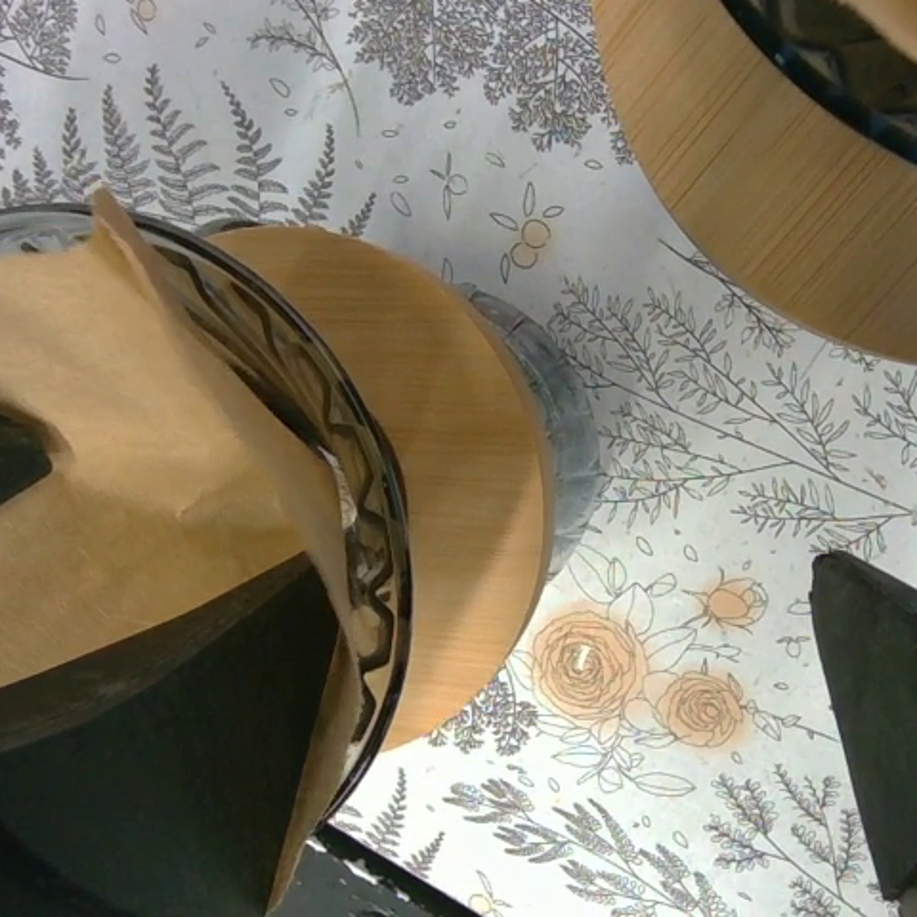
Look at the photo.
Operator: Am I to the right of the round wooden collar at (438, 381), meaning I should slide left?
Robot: Yes.
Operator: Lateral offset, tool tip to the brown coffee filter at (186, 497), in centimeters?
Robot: Looks like 7.3 centimeters to the left.
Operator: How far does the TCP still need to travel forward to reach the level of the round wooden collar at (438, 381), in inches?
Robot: About 1.6 inches.
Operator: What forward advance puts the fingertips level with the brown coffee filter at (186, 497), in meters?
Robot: Looks like 0.013 meters.
